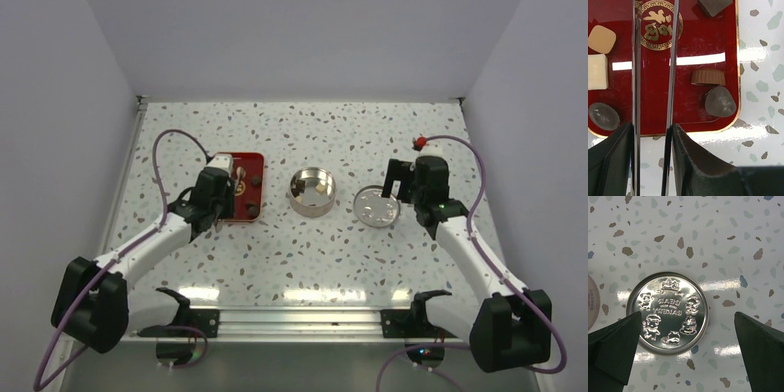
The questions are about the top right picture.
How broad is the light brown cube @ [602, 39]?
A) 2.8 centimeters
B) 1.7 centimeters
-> A
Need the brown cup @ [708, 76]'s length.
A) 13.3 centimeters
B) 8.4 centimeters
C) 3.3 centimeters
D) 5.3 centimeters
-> C
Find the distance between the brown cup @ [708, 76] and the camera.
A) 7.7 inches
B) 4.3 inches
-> A
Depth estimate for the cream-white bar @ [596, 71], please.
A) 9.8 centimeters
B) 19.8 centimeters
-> B
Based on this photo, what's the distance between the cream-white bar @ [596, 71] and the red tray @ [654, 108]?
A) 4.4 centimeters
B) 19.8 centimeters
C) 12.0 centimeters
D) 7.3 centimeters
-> D
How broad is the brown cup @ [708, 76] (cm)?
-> 1.6 centimeters.
